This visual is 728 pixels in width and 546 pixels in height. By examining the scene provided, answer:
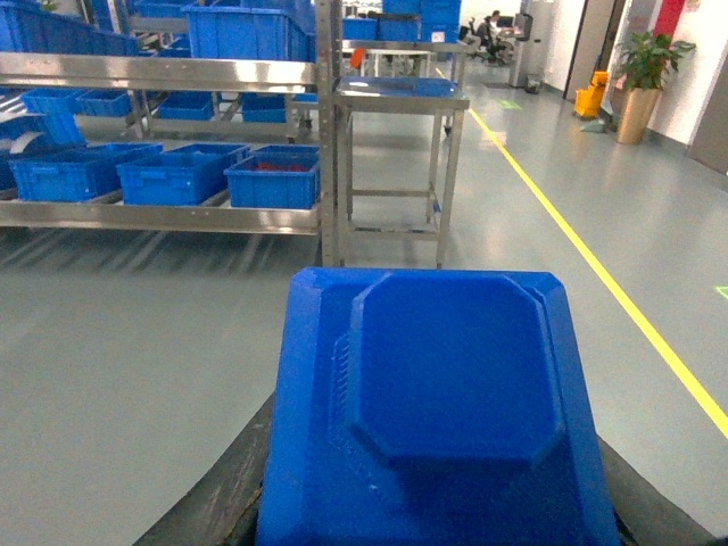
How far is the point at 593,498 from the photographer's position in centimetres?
6.3

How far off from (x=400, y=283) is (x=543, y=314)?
2.2cm

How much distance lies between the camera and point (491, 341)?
0.067m

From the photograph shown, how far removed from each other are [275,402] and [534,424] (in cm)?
3.6

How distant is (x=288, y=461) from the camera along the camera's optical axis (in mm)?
62

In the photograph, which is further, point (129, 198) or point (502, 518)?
point (129, 198)

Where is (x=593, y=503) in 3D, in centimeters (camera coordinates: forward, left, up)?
(6.3, -3.0, -3.0)

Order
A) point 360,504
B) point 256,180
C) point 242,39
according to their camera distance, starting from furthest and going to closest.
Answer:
point 256,180
point 242,39
point 360,504

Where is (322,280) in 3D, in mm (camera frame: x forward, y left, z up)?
(72, 8, 1)

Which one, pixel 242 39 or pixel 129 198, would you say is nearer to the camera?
pixel 242 39

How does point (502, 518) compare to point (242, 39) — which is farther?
point (242, 39)

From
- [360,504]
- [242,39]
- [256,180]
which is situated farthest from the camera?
[256,180]

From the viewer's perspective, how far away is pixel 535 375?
0.065 metres

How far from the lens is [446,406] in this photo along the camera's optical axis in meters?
0.062

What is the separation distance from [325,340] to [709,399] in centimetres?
188.4

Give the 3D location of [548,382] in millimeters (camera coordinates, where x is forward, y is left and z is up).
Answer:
(64, -24, -14)

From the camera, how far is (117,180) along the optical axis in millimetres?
2110

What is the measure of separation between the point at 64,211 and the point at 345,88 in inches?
50.14

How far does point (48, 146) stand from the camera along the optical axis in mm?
2317

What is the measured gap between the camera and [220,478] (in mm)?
66

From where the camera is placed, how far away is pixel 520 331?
68mm

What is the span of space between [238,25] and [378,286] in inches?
69.67
